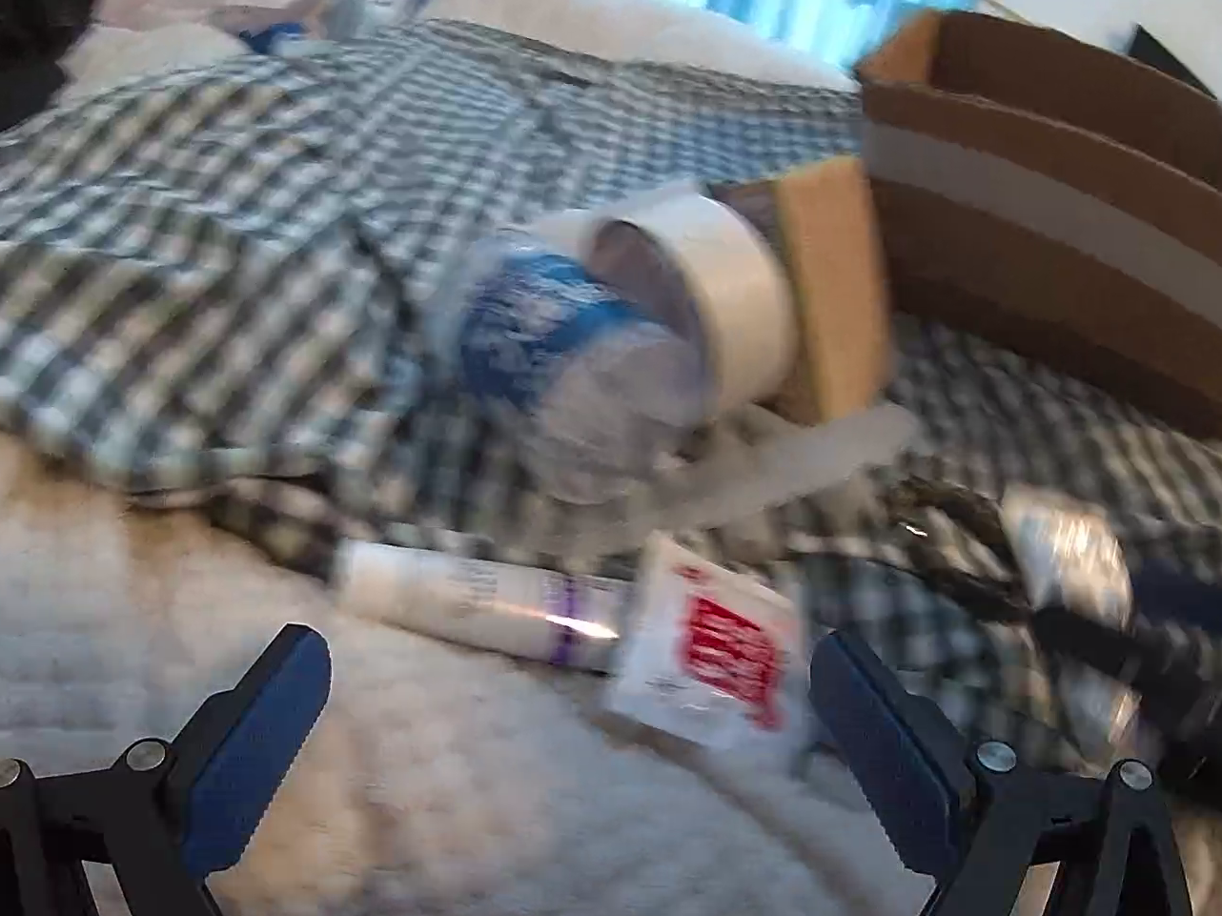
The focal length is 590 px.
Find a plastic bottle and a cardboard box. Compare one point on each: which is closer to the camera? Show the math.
Plastic bottle: pixel (594, 390), depth ≈ 15.5 cm
Cardboard box: pixel (811, 213), depth ≈ 17.8 cm
Compare the depths: 15.5 < 17.8
Closer to the camera: plastic bottle
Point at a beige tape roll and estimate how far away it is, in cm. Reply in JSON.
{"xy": [679, 252], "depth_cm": 15.4}
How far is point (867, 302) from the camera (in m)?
0.211
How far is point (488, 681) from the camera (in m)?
0.134
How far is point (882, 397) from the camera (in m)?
0.239
